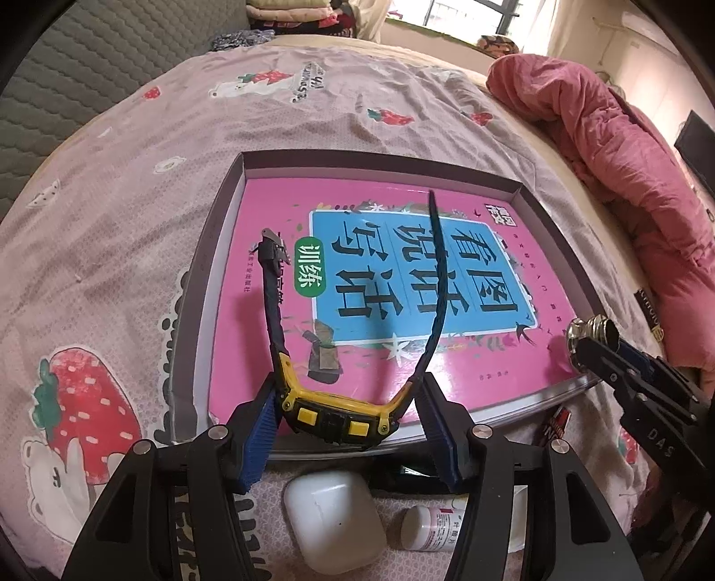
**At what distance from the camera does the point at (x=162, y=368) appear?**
13cm.

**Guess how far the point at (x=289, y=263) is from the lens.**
18cm.

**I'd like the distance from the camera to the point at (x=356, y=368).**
15cm.

